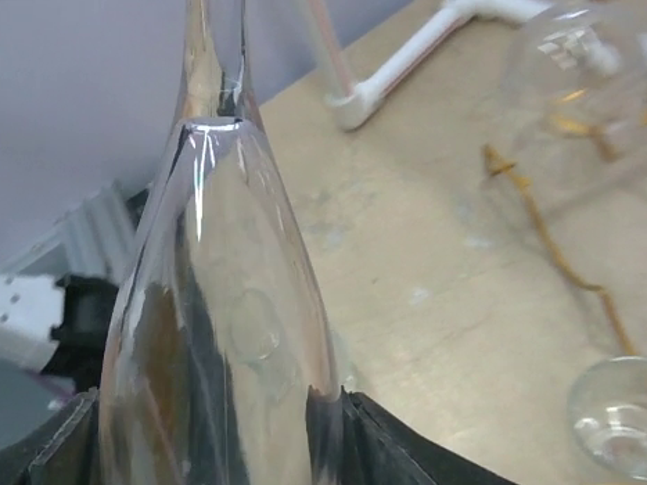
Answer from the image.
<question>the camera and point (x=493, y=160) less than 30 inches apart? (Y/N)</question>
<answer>Y</answer>
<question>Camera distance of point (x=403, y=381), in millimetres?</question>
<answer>501 millimetres</answer>
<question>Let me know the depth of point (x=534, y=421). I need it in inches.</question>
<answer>17.9 inches</answer>
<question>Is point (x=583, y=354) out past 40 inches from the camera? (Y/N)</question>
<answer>N</answer>
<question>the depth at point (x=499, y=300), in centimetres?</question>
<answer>51.4 centimetres</answer>
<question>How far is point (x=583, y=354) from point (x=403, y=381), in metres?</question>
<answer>0.133 metres</answer>
